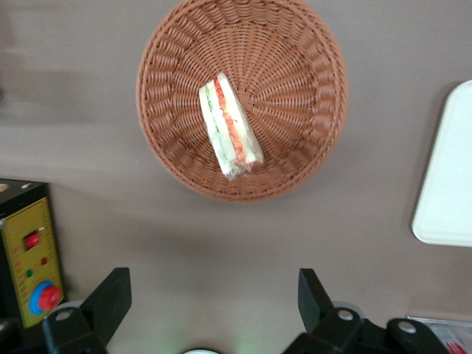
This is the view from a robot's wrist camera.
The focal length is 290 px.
Query: Where in the image do you see the basket, and how far from the camera (in centimetres)?
Result: (310, 74), 42 cm
Query: Point to the sandwich, then give the depth in centimetres.
Result: (229, 125), 37 cm
